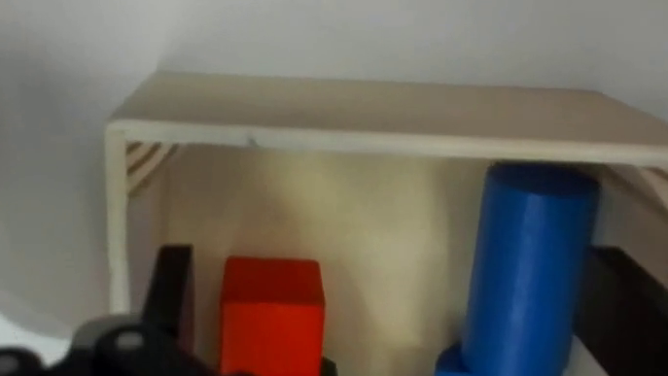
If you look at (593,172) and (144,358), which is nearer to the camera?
(144,358)

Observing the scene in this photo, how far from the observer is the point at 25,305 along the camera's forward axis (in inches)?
9.14

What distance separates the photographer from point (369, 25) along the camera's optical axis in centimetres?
21.5

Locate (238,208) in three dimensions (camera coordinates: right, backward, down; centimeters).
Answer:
(-3.0, -22.5, 0.6)

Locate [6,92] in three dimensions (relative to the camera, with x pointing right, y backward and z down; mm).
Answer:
(-102, -212, -30)

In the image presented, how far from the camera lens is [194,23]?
21.1 cm

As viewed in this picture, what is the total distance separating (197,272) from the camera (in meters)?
0.229

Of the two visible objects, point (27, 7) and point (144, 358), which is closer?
point (144, 358)

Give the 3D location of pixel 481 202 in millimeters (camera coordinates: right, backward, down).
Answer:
(45, -229, 5)

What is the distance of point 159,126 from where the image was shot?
0.153m

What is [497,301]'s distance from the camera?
0.208 m

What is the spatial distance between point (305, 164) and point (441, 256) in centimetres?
5.3

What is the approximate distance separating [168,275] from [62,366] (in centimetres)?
3.0

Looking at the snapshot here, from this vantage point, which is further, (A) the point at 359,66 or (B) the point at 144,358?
(A) the point at 359,66

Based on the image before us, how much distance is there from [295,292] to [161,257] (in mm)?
70

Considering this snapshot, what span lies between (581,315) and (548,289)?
1.53 inches

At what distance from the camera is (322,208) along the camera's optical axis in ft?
0.742

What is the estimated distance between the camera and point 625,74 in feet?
0.736

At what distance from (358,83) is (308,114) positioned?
0.152ft

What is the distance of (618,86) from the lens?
22.5 centimetres

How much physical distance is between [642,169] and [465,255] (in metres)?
0.062
